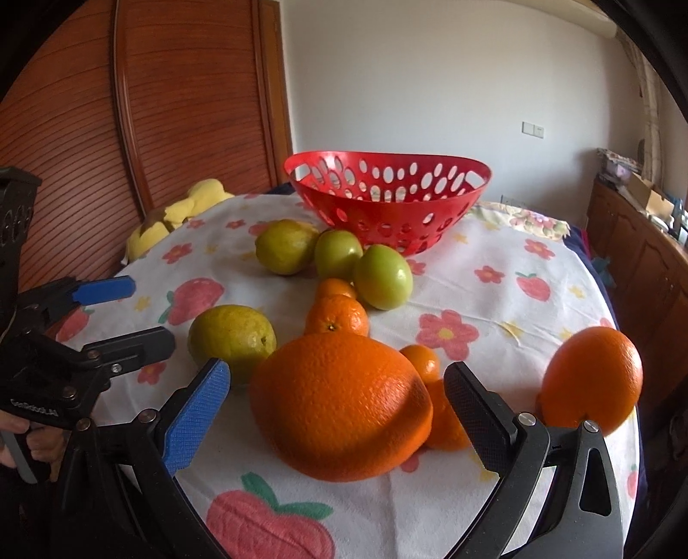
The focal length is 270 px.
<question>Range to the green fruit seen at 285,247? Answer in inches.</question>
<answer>9.9 in</answer>
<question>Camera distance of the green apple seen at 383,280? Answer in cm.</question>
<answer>21.2 cm</answer>
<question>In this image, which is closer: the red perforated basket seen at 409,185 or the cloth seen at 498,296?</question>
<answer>The cloth</answer>
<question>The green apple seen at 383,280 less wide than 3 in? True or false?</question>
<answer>True</answer>
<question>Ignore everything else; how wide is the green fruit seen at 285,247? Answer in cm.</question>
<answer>6.1 cm</answer>
